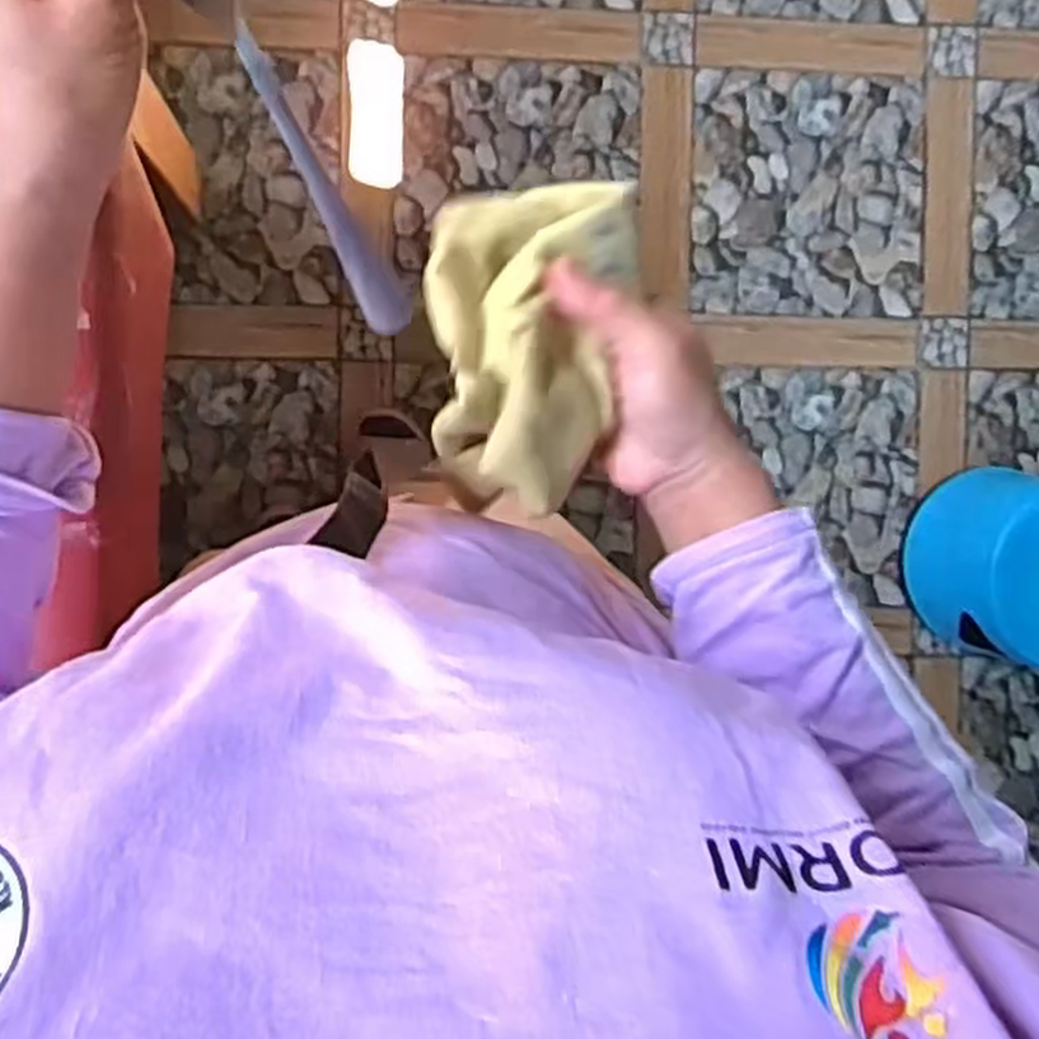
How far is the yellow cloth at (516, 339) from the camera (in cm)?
38.5
